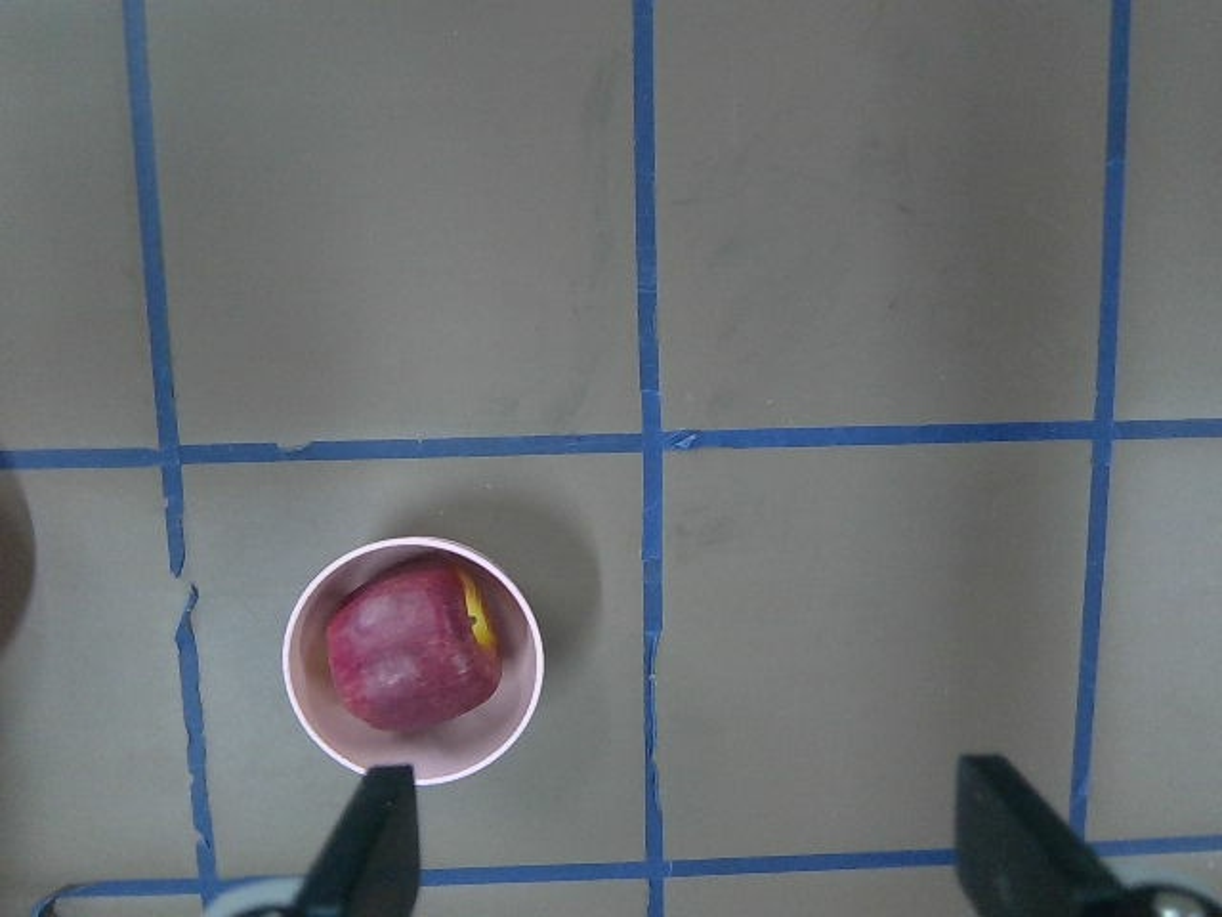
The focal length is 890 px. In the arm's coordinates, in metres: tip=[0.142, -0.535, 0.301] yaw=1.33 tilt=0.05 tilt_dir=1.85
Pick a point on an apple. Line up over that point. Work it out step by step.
Apple: pixel (413, 658)
Spot straight below the gripper: (619, 527)
Offset right in the picture: about -0.096 m
Offset up in the picture: about -0.047 m
Picture right, in the arm's axes = (cos(yaw), sin(yaw)) = (cos(1.33), sin(1.33)) = (0.238, 0.971)
Picture up, in the arm's axes = (-sin(yaw), cos(yaw)) = (-0.971, 0.238)
Move = offset right * picture right + offset up * picture up = -0.096 * (0.238, 0.971) + (-0.047) * (-0.971, 0.238) = (0.023, -0.104) m
Target = tip + move = (0.142, -0.535) + (0.023, -0.104) = (0.165, -0.639) m
Length of the move = sqrt(0.023^2 + (-0.104)^2) = 0.107 m
Lined up before the move (within 0.02 m)? 0.107 >= 0.02, so no
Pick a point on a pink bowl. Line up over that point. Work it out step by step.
Pink bowl: pixel (461, 746)
Spot straight below the gripper: (619, 527)
Offset right in the picture: about -0.080 m
Offset up in the picture: about -0.100 m
Picture right, in the arm's axes = (cos(yaw), sin(yaw)) = (cos(1.33), sin(1.33)) = (0.238, 0.971)
Picture up, in the arm's axes = (-sin(yaw), cos(yaw)) = (-0.971, 0.238)
Move = offset right * picture right + offset up * picture up = -0.080 * (0.238, 0.971) + (-0.100) * (-0.971, 0.238) = (0.078, -0.101) m
Target = tip + move = (0.142, -0.535) + (0.078, -0.101) = (0.220, -0.636) m
Length of the move = sqrt(0.078^2 + (-0.101)^2) = 0.128 m
Lined up before the move (within 0.02 m)? 0.128 >= 0.02, so no
